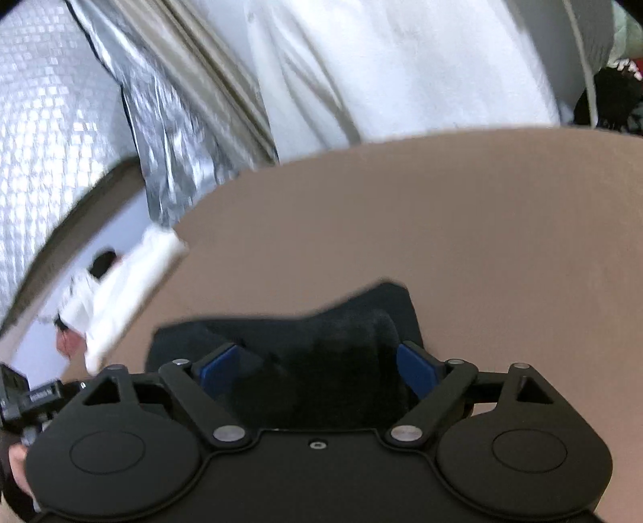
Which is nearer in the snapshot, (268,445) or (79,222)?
(268,445)

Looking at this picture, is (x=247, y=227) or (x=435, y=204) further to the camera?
(x=247, y=227)

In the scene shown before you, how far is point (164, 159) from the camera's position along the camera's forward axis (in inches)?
40.20

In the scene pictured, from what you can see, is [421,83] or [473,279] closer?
[473,279]

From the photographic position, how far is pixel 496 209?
27.7cm

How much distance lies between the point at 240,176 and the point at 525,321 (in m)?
0.818

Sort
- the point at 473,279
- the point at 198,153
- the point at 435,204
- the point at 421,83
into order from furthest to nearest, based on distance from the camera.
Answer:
the point at 198,153 → the point at 421,83 → the point at 435,204 → the point at 473,279

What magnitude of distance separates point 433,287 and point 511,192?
0.158m

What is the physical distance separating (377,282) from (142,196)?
3.752 feet

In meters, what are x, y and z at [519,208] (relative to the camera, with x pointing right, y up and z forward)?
(0.215, 0.079, 0.261)

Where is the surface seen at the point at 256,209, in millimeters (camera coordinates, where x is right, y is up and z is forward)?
(-120, 147, 583)

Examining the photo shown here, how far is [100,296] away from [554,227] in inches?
35.75

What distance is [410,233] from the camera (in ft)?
1.053

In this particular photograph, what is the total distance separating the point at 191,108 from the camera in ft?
3.210

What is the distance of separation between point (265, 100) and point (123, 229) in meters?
0.749

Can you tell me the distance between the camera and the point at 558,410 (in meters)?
0.055

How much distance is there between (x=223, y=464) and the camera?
4.8 cm

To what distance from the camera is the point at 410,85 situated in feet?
1.597

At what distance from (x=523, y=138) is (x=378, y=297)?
33.3cm

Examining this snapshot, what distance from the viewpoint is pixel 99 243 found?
0.950m

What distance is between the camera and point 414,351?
110 mm

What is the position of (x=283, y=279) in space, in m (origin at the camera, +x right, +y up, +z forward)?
(-0.042, 0.004, 0.381)

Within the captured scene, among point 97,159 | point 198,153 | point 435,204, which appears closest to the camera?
point 435,204
